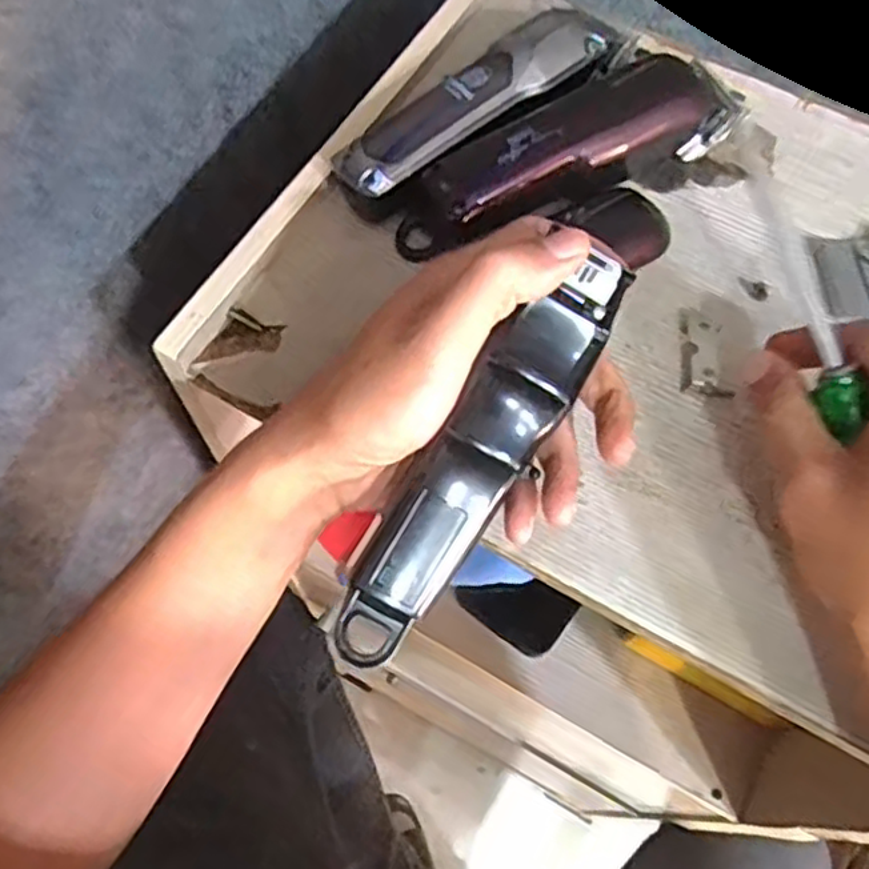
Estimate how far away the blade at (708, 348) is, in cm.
36.6
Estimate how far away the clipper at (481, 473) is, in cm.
30.5
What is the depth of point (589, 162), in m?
0.370
